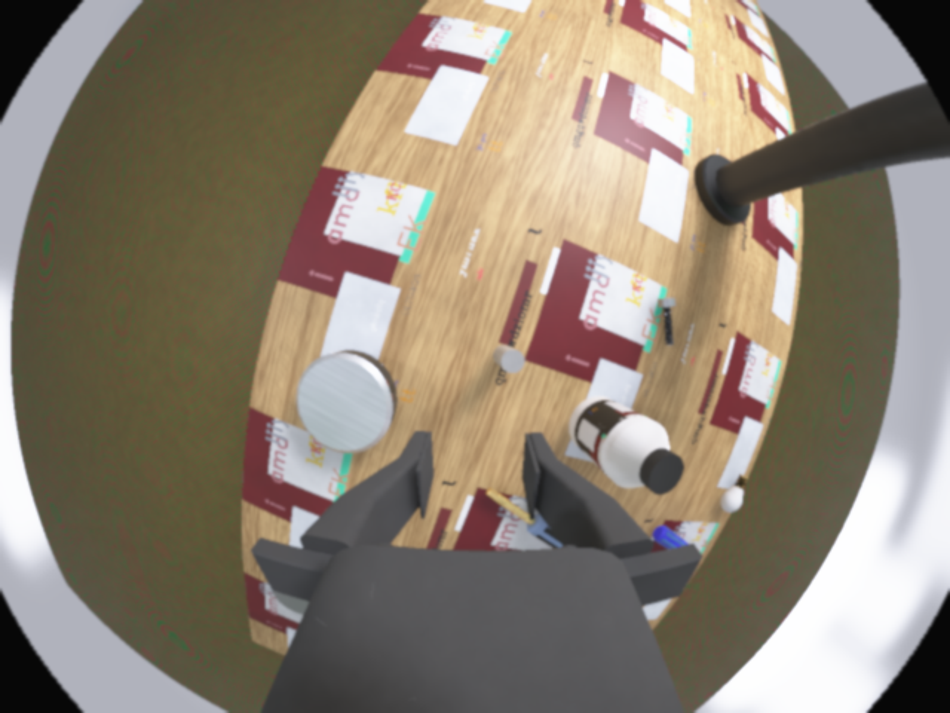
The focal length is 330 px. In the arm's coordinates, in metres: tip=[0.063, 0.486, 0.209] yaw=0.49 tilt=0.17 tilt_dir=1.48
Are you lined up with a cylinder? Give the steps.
Cylinder: pixel (508, 358)
Going straight down, the gripper lands at: (461, 380)
Gap right in the picture: about 0.032 m
Gap up in the picture: about 0.025 m
Picture right, in the arm's axes = (cos(yaw), sin(yaw)) = (cos(0.49), sin(0.49)) = (0.882, 0.471)
Picture up, in the arm's axes = (-sin(yaw), cos(yaw)) = (-0.471, 0.882)
Move = gap right * picture right + gap up * picture up = 0.032 * (0.882, 0.471) + 0.025 * (-0.471, 0.882) = (0.016, 0.037) m
Goal = tip + move = (0.063, 0.486) + (0.016, 0.037) = (0.079, 0.523) m
Length of the move = sqrt(0.016^2 + 0.037^2) = 0.040 m
Lined up (within 0.02 m)? 0.040 >= 0.02, so no
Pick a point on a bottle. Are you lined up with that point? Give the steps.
Bottle: pixel (625, 446)
Going straight down, the gripper lands at: (461, 380)
Gap right in the picture: about 0.111 m
Gap up in the picture: about -0.032 m
Picture right, in the arm's axes = (cos(yaw), sin(yaw)) = (cos(0.49), sin(0.49)) = (0.882, 0.471)
Picture up, in the arm's axes = (-sin(yaw), cos(yaw)) = (-0.471, 0.882)
Move = gap right * picture right + gap up * picture up = 0.111 * (0.882, 0.471) + (-0.032) * (-0.471, 0.882) = (0.113, 0.024) m
Goal = tip + move = (0.063, 0.486) + (0.113, 0.024) = (0.176, 0.510) m
Length of the move = sqrt(0.113^2 + 0.024^2) = 0.116 m
Lined up (within 0.02 m)? 0.116 >= 0.02, so no
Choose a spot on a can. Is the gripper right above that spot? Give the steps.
Can: pixel (346, 400)
Going straight down, the gripper lands at: (461, 380)
Gap right in the picture: about -0.093 m
Gap up in the picture: about -0.011 m
Picture right, in the arm's axes = (cos(yaw), sin(yaw)) = (cos(0.49), sin(0.49)) = (0.882, 0.471)
Picture up, in the arm's axes = (-sin(yaw), cos(yaw)) = (-0.471, 0.882)
Move = gap right * picture right + gap up * picture up = -0.093 * (0.882, 0.471) + (-0.011) * (-0.471, 0.882) = (-0.077, -0.054) m
Goal = tip + move = (0.063, 0.486) + (-0.077, -0.054) = (-0.014, 0.432) m
Length of the move = sqrt((-0.077)^2 + (-0.054)^2) = 0.094 m
Lined up (within 0.02 m)? 0.094 >= 0.02, so no
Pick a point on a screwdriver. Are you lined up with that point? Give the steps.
Screwdriver: pixel (533, 526)
Going straight down, the gripper lands at: (461, 380)
Gap right in the picture: about 0.069 m
Gap up in the picture: about -0.143 m
Picture right, in the arm's axes = (cos(yaw), sin(yaw)) = (cos(0.49), sin(0.49)) = (0.882, 0.471)
Picture up, in the arm's axes = (-sin(yaw), cos(yaw)) = (-0.471, 0.882)
Move = gap right * picture right + gap up * picture up = 0.069 * (0.882, 0.471) + (-0.143) * (-0.471, 0.882) = (0.128, -0.094) m
Goal = tip + move = (0.063, 0.486) + (0.128, -0.094) = (0.191, 0.392) m
Length of the move = sqrt(0.128^2 + (-0.094)^2) = 0.159 m
Lined up (within 0.02 m)? 0.159 >= 0.02, so no
